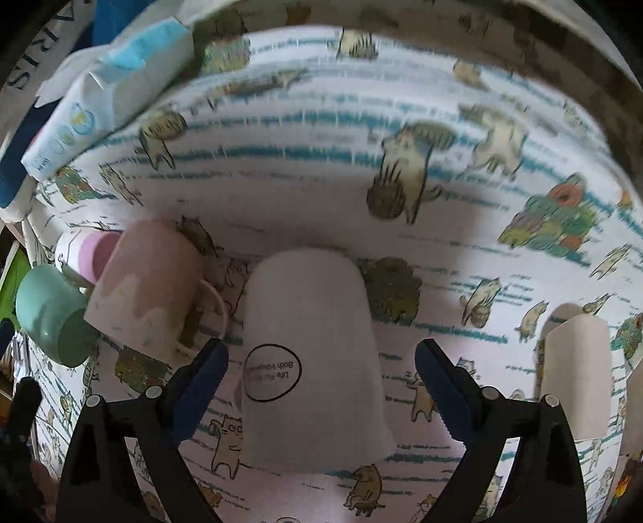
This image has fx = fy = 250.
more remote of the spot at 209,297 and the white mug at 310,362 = The spot at 209,297.
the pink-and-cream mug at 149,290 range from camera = 134 mm.
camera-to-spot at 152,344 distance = 130 mm.
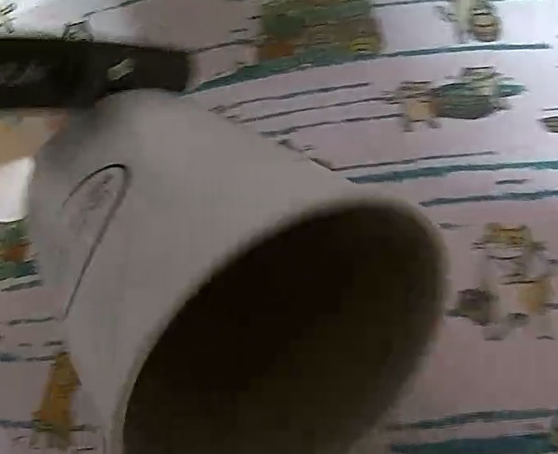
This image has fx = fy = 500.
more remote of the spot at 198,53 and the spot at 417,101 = The spot at 198,53.
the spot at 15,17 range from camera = 273 mm.
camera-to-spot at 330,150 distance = 214 mm.
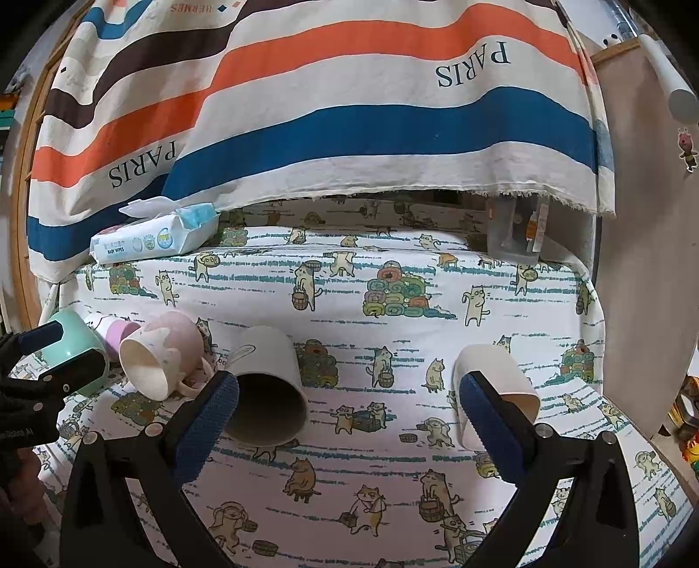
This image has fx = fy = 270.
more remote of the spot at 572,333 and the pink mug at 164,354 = The spot at 572,333.
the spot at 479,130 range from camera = 238 mm.
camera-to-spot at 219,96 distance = 261 mm.
